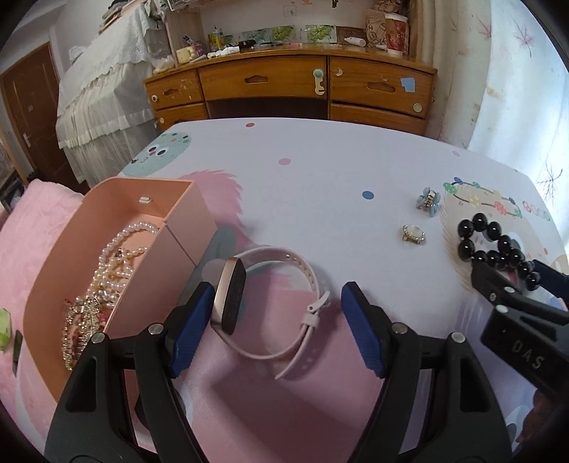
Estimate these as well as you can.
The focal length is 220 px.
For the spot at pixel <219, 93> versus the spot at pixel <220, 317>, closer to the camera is the spot at pixel <220, 317>.
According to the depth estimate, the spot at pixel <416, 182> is eighteen centimetres from the camera.
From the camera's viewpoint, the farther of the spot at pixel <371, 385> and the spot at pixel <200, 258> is the spot at pixel <200, 258>.
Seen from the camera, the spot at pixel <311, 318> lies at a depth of eleven centimetres.
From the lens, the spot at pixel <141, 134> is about ninety-five centimetres away.
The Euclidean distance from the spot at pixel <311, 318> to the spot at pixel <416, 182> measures seventeen centimetres.
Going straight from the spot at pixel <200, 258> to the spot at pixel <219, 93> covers eighty-two centimetres.
